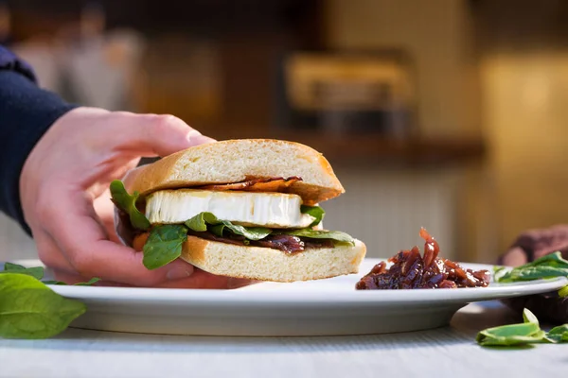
Tell me the distance from the camera to the bottom bread slice at (272, 261). Use centimeters. Return JSON.
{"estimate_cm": 53.7}
real length of the sandwich? Use centimeters. Return JSON.
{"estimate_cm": 11.6}
What's the as-the-crow-flies distance from the bottom bread slice at (272, 261) to the sandwich at (238, 211)? Use centimeters. Return JSON.
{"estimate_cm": 2.8}
